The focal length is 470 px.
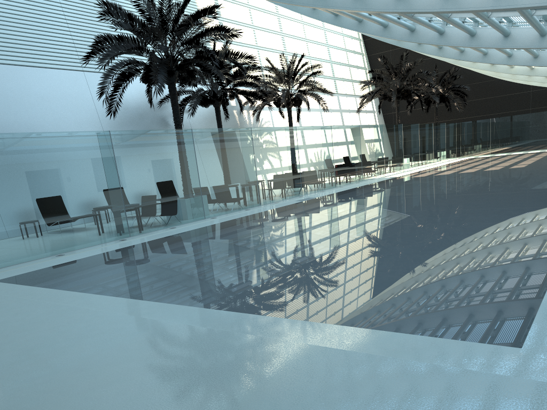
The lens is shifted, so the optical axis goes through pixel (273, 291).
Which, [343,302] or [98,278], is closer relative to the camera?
[343,302]

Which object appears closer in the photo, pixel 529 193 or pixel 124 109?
pixel 529 193

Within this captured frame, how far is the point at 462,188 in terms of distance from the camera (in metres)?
15.1

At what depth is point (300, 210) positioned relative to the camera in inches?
555

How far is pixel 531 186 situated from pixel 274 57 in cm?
2072

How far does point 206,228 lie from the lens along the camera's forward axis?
40.7ft

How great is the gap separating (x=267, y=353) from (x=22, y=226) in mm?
8235

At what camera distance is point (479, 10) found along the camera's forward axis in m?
8.79

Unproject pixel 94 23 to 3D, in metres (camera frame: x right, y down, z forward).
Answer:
(-7.35, -11.01, 19.09)

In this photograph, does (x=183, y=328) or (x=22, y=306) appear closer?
(x=183, y=328)

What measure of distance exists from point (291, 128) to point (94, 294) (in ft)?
42.9

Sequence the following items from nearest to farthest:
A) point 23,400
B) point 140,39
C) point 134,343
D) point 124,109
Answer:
point 23,400 < point 134,343 < point 140,39 < point 124,109

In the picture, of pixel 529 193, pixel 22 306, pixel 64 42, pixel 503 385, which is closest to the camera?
pixel 503 385

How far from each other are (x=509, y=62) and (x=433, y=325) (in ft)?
63.3

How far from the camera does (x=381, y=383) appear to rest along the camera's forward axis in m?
3.15

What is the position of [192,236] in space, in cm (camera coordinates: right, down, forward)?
(-197, -133, 1127)

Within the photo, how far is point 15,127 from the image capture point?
16025 millimetres

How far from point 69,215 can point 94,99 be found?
10.2m

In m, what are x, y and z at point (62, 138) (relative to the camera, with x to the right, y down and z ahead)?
(-4.74, -3.45, 10.45)

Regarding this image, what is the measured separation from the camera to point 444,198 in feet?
42.4

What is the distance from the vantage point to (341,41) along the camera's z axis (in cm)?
3662

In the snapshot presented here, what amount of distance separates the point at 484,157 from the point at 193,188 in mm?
28021

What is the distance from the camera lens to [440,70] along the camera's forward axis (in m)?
37.3
